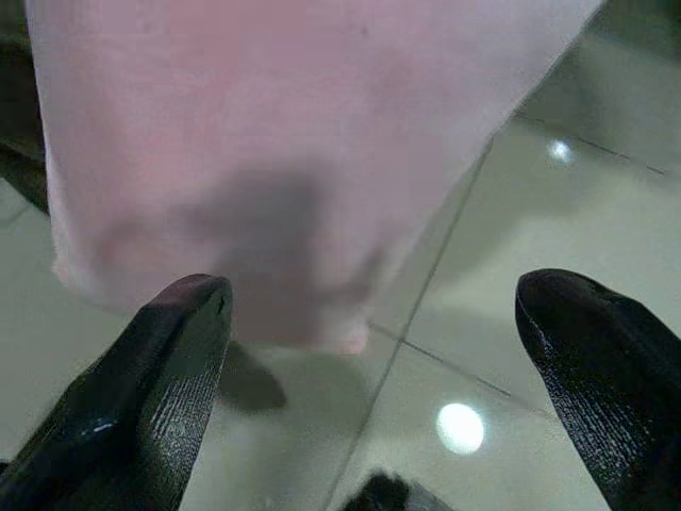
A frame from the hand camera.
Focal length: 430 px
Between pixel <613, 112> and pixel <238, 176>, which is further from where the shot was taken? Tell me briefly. Looks like pixel <613, 112>.
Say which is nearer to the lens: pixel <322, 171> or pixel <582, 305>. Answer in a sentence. I'd say pixel <582, 305>.
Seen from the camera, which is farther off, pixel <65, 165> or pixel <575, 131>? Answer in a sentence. Pixel <575, 131> is further away.
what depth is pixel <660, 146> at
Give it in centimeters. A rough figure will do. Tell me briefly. Around 88 cm.
